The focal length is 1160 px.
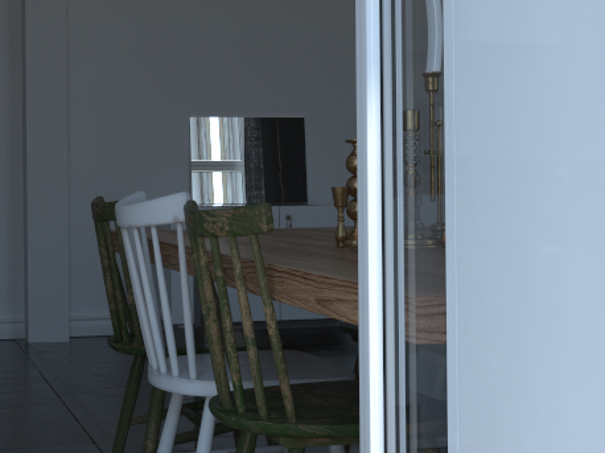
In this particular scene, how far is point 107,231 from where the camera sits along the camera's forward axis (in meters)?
2.98

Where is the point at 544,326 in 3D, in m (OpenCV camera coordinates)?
(2.98, 1.24, 15.00)

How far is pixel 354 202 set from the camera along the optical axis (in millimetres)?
2720

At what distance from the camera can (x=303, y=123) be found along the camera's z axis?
6887 millimetres

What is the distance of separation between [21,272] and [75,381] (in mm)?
1541

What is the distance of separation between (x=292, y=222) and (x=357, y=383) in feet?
12.7

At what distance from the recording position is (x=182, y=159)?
6.66 metres

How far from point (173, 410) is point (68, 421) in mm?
1532

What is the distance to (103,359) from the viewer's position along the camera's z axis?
5642mm

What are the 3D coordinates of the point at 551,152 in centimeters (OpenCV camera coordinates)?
(312, -95, 1522)

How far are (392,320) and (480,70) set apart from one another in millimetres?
8162

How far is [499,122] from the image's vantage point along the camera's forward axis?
583 inches

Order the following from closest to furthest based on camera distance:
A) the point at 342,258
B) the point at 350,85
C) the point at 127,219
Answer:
the point at 342,258
the point at 127,219
the point at 350,85

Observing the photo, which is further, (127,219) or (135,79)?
(135,79)

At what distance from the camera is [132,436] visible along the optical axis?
392 cm

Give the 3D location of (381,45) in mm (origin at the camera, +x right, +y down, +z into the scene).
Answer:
(86, -201, 1302)

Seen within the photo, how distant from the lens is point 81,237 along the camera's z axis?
6.48 metres

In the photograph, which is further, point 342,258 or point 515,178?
point 515,178

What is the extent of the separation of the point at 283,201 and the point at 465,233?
7.87m

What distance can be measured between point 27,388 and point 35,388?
0.03 metres

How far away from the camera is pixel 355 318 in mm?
1681

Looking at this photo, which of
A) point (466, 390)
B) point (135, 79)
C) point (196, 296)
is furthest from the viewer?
point (466, 390)

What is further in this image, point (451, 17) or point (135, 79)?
point (451, 17)
